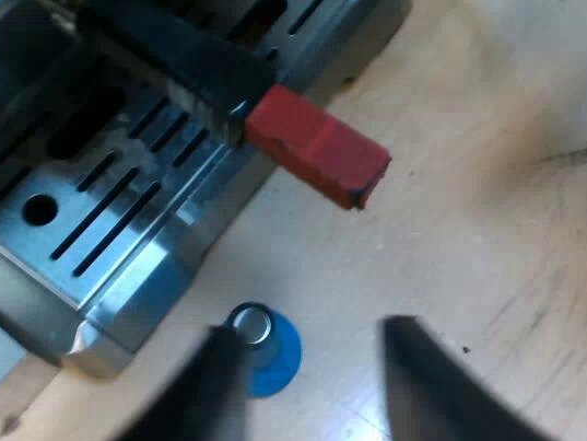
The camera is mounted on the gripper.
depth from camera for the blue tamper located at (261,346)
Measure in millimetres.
About 314mm.
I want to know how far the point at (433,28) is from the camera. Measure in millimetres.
About 471mm.
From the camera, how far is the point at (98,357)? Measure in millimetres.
About 343mm.
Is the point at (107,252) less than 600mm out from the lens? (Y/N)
Y.
